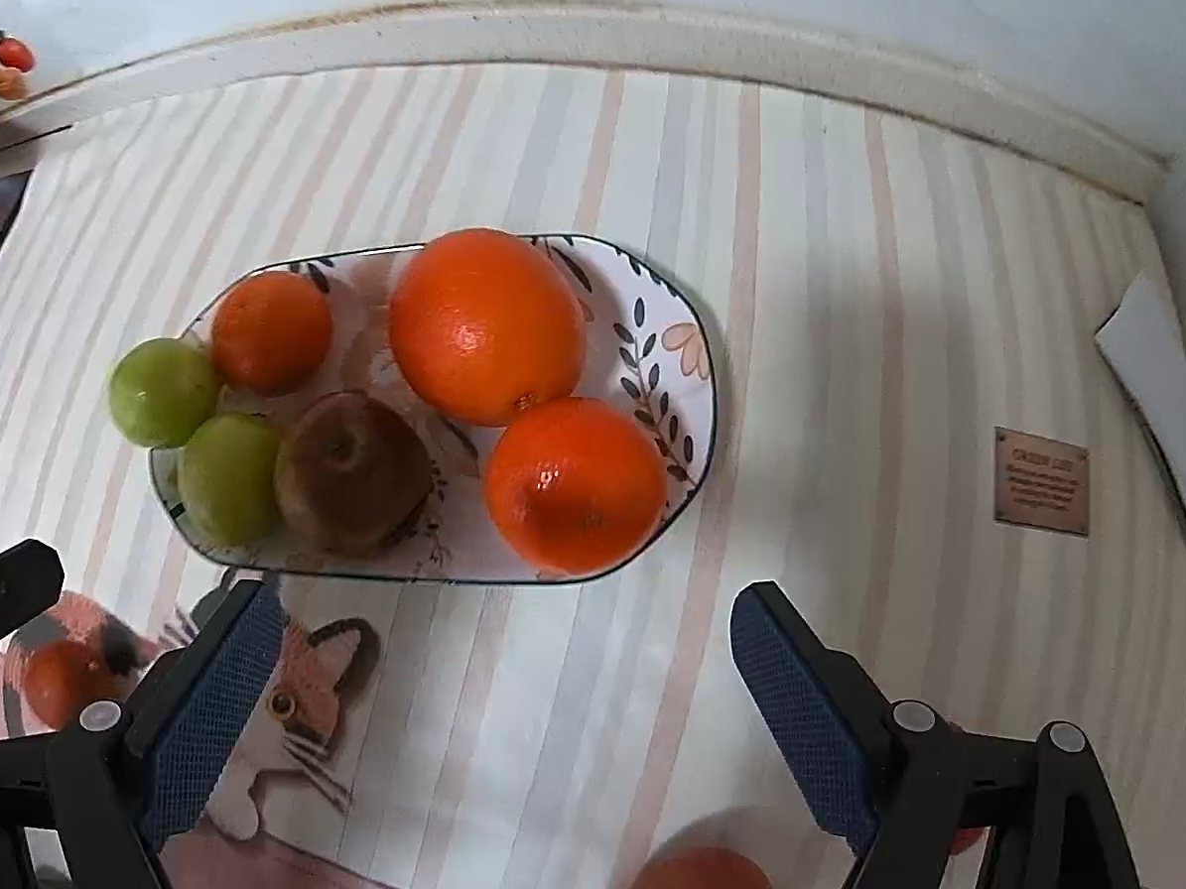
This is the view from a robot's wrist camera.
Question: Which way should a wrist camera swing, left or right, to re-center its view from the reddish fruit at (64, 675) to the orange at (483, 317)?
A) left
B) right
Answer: B

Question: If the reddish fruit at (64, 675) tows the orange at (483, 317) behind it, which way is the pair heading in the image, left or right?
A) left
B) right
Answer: A

